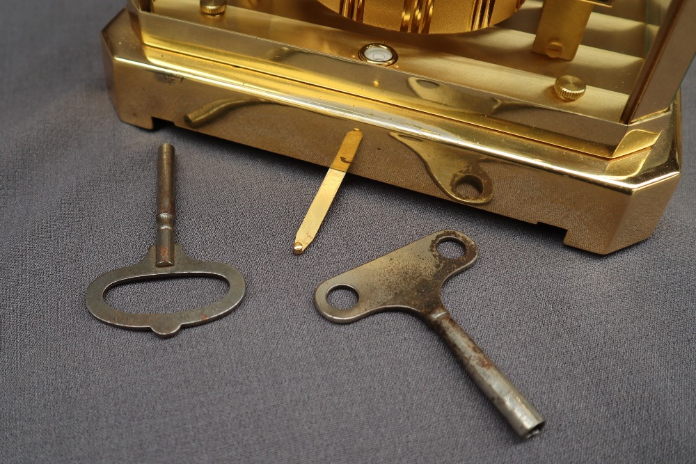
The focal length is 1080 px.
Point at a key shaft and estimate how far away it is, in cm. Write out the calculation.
Location: (488, 378)
Opposite edges: (436, 316), (536, 432)
Size in the image = sqrt((536 - 436)^2 + (432 - 316)^2) = 153 px
True size ≈ 4.3 cm
Depth = focal length * true size / size in the image = 1080 * 4.3 / 153 = 30.4 cm
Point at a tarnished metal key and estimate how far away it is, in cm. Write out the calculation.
Location: (423, 299)
Opposite edges: (371, 261), (542, 418)
Size in the image = sqrt((542 - 371)^2 + (418 - 261)^2) = 232 px
True size ≈ 7.0 cm
Depth = focal length * true size / size in the image = 1080 * 7.0 / 232 = 32.6 cm
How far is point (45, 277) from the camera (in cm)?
33.0
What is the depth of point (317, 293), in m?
0.325
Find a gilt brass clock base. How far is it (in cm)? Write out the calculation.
Location: (399, 144)
Opposite edges: (106, 69), (662, 206)
Size in the image = sqrt((662 - 106)^2 + (206 - 69)^2) = 573 px
True size ≈ 18.3 cm
Depth = focal length * true size / size in the image = 1080 * 18.3 / 573 = 34.5 cm
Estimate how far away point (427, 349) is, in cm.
31.8
